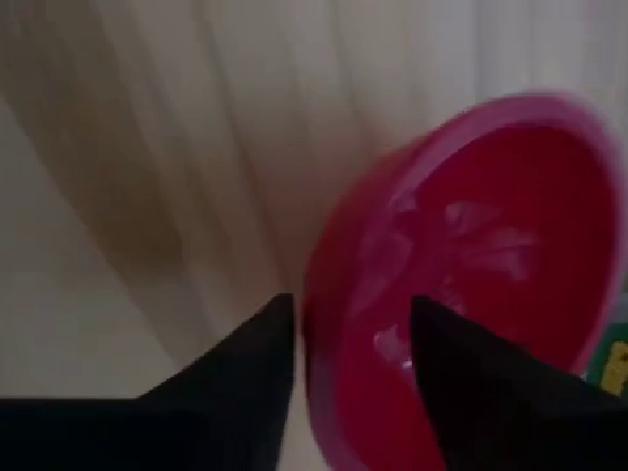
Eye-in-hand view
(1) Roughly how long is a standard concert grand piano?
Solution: About 2.7 metres
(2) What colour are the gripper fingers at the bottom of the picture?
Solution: Black
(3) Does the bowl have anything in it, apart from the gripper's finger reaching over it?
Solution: No, the bowl looks empty.
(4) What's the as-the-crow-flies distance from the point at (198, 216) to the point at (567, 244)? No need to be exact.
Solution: Close to 116mm.
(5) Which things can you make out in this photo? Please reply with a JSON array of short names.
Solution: ["pinkish-red bowl", "wooden surface", "black gripper fingers", "partly visible green and yellow item"]
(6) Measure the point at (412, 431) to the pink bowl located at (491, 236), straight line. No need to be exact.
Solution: About 66mm, straight-line.
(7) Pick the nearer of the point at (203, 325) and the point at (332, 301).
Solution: The point at (332, 301) is closer.
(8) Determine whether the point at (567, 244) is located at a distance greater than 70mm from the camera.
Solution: yes
